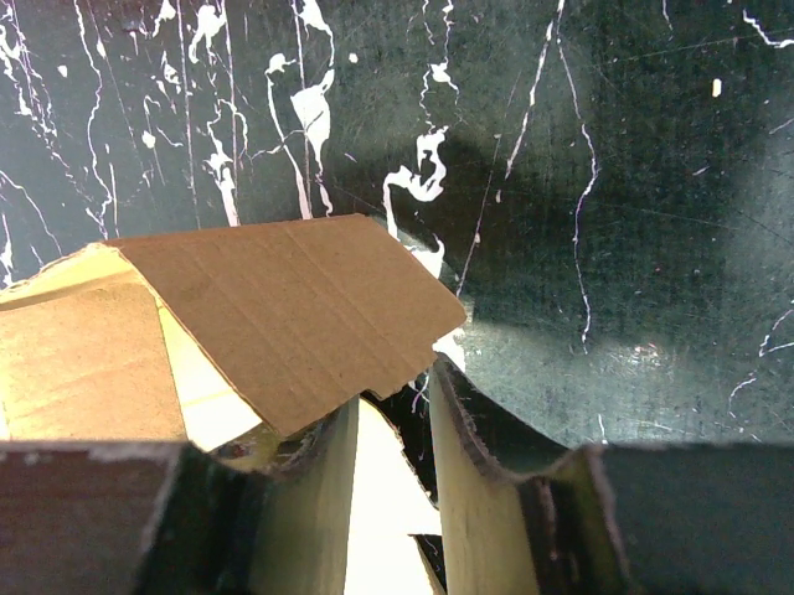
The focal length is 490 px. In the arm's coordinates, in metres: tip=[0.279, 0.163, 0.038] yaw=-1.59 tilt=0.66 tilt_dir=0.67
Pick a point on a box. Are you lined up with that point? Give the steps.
Box: pixel (147, 347)
Where the gripper would land if lowered vertically: (431, 331)
Offset right in the image ≈ -0.051 m
Offset up in the image ≈ 0.015 m, after correcting for the viewing angle (in raw pixels, the point is below the landing spot)
Image right, in the arm's axes = (cos(yaw), sin(yaw)) = (cos(-1.59), sin(-1.59)) = (-0.019, -1.000)
Image up, in the arm's axes = (-sin(yaw), cos(yaw)) = (1.000, -0.019)
Move = offset right × image right + offset up × image up = -0.051 × (-0.019, -1.000) + 0.015 × (1.000, -0.019) = (0.016, 0.051) m
Target = tip + move = (0.279, 0.163) + (0.016, 0.051) = (0.295, 0.214) m
Distance to move = √(0.016² + 0.051²) = 0.053 m
Lined up (within 0.02 m)? 0.053 ≥ 0.02, so no
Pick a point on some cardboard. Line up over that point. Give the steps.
Cardboard: pixel (202, 335)
Where the gripper would land if lowered vertically: (431, 331)
Offset right in the image ≈ -0.010 m
Offset up in the image ≈ 0.034 m
Image right, in the arm's axes = (cos(yaw), sin(yaw)) = (cos(-1.59), sin(-1.59)) = (-0.019, -1.000)
Image up, in the arm's axes = (-sin(yaw), cos(yaw)) = (1.000, -0.019)
Move = offset right × image right + offset up × image up = -0.010 × (-0.019, -1.000) + 0.034 × (1.000, -0.019) = (0.034, 0.009) m
Target = tip + move = (0.279, 0.163) + (0.034, 0.009) = (0.313, 0.172) m
Distance to move = √(0.034² + 0.009²) = 0.035 m
Lined up before moving (within 0.02 m)? 0.035 ≥ 0.02, so no
